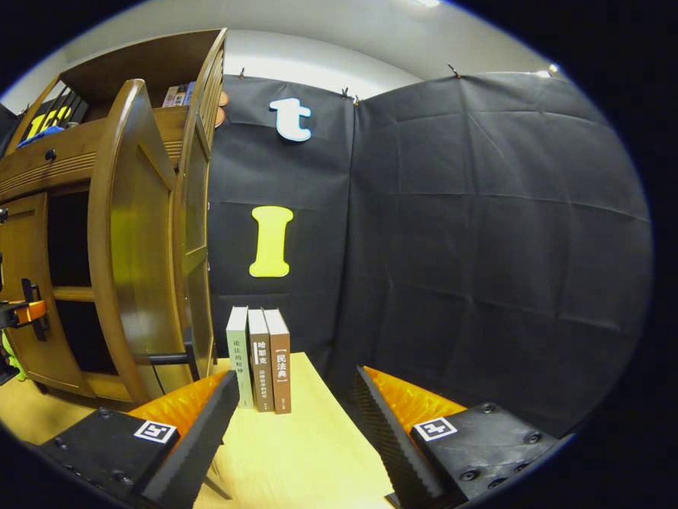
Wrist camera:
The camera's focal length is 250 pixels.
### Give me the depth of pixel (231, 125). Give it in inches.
33.1 in

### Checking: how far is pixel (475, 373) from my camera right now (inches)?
26.1 in

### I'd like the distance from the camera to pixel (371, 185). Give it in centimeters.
108.6 cm

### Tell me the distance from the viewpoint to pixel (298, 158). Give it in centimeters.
102.7 cm

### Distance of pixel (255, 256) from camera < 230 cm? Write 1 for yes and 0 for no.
1

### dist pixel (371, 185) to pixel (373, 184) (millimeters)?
15 mm

